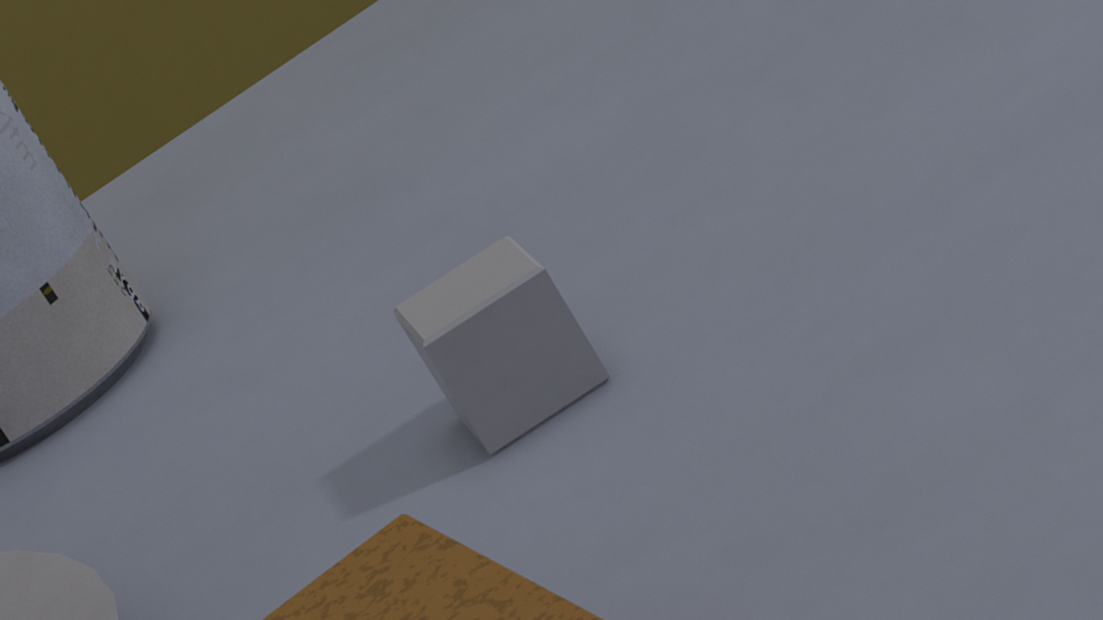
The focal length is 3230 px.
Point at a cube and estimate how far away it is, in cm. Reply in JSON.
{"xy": [501, 344], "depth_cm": 62.8}
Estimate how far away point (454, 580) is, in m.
0.501
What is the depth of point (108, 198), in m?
0.947
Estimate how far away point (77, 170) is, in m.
1.162
